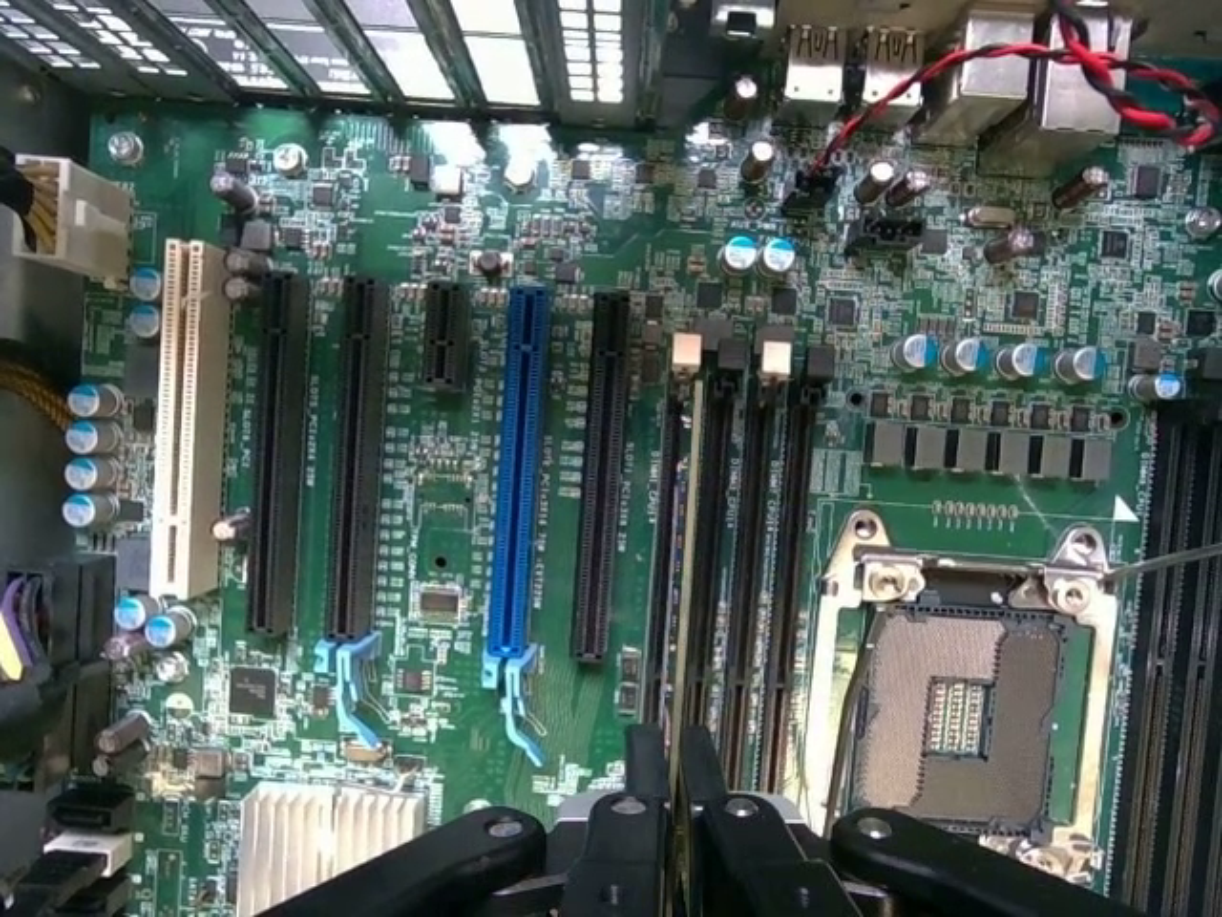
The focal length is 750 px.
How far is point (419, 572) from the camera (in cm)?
19.4
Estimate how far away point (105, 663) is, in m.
0.189
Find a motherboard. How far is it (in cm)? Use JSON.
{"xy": [527, 440], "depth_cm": 18.3}
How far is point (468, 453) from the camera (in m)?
0.192
